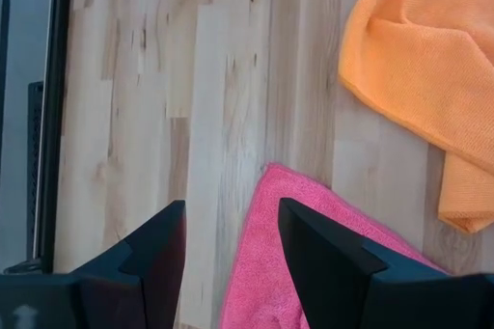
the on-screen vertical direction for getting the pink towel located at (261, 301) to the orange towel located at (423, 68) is up
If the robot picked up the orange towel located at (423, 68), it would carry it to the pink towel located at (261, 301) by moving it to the left in the frame.
